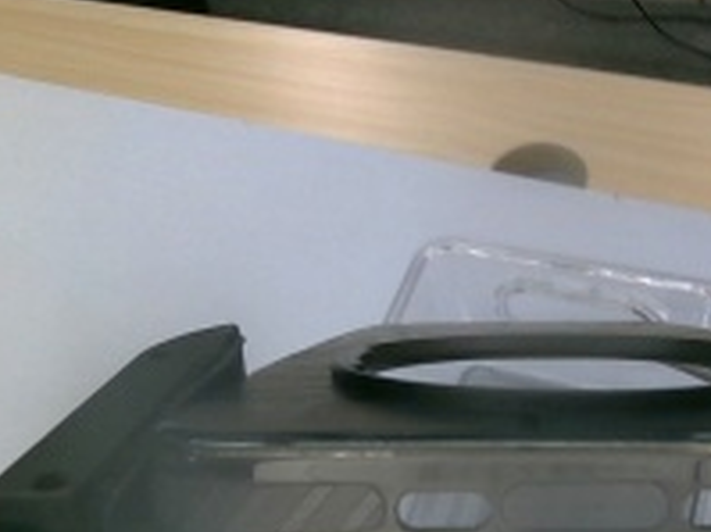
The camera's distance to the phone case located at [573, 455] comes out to 3 inches.
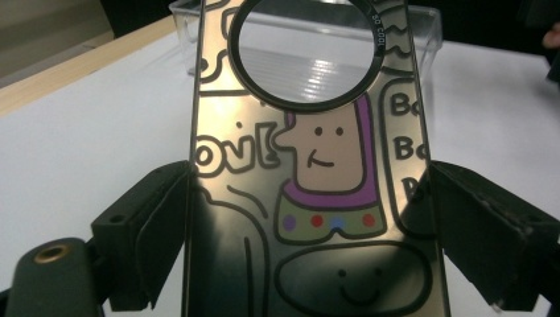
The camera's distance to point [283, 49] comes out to 11 inches.
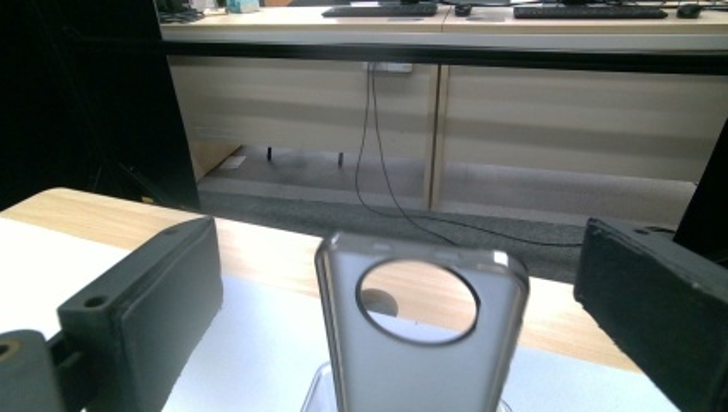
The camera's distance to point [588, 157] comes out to 52 inches.
